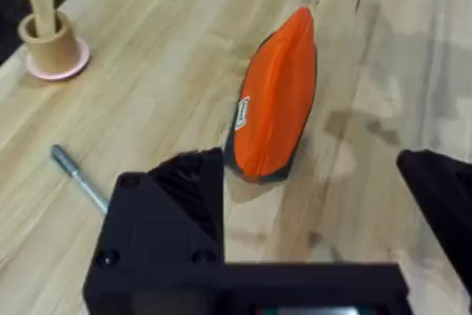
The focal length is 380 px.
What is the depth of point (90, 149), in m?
0.45
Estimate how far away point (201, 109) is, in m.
0.48
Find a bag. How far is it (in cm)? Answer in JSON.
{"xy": [275, 94], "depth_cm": 38.2}
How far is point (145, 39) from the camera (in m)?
0.55
